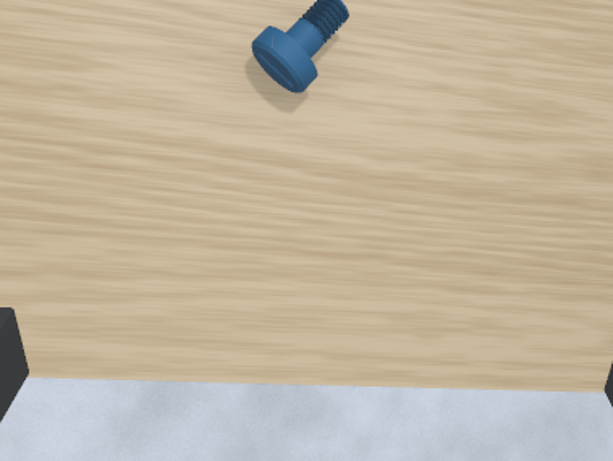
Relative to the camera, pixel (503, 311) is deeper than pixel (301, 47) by 0.04 m.
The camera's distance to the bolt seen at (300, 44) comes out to 0.28 m.
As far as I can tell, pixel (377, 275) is 0.31 m from the camera.
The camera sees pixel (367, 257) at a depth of 0.31 m.
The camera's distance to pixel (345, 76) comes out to 0.31 m.
